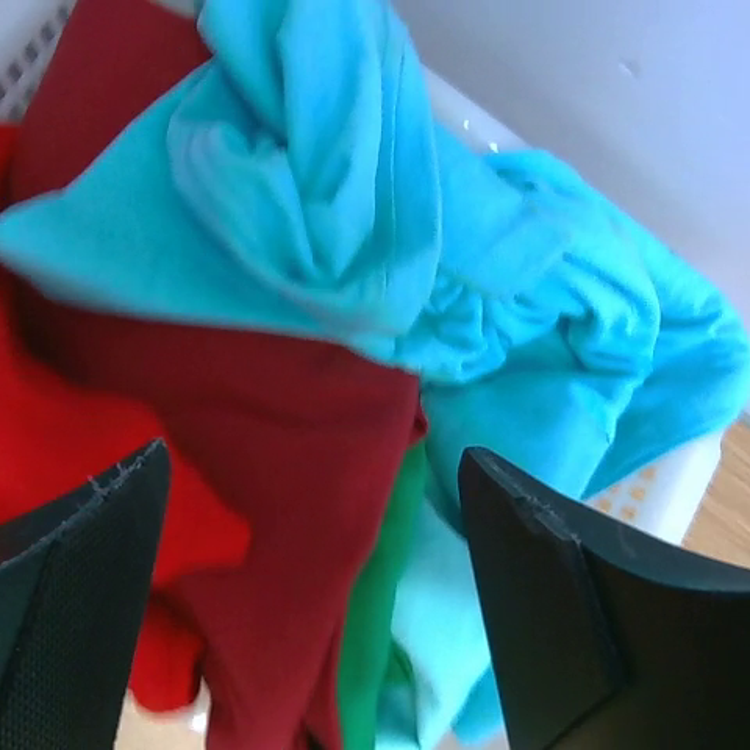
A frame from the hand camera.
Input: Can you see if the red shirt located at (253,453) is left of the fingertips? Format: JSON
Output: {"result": true}
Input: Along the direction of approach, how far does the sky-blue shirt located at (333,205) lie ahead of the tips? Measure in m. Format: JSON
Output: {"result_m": 0.076}
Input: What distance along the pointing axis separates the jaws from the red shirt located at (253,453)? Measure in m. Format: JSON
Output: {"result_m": 0.023}
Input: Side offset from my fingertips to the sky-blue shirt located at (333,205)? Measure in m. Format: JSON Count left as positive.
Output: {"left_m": -0.004}
